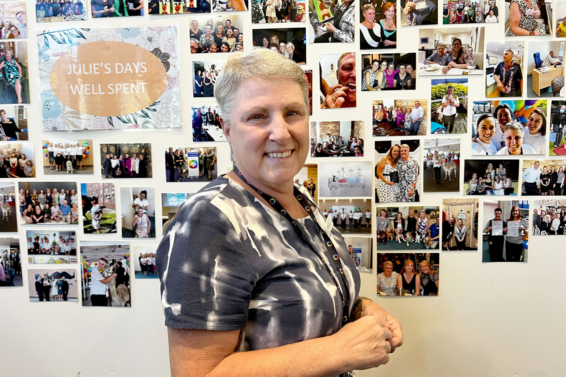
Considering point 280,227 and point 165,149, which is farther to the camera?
point 165,149

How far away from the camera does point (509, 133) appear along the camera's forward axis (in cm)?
126

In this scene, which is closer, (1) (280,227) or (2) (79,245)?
(1) (280,227)

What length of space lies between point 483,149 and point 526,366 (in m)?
0.83

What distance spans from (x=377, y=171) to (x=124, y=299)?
1.04m

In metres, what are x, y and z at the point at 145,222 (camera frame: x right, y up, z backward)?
(-0.50, -0.13, -1.32)

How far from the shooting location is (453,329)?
1.33 m

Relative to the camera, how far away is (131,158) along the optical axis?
1292 mm

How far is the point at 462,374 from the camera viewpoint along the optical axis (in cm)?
135

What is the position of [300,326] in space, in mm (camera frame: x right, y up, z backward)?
(34, -276, -718)

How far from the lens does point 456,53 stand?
124cm

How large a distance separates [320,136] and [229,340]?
80 cm

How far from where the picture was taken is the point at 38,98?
4.27ft

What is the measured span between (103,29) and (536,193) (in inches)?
64.1

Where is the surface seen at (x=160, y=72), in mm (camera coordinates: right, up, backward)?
(-429, 405, -1263)

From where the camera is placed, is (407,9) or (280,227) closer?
(280,227)

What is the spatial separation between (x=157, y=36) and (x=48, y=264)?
935mm

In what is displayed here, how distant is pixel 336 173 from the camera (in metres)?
1.28

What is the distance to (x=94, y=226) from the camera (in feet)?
4.35

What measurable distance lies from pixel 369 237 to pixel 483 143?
51 cm

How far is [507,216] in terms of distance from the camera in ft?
4.24
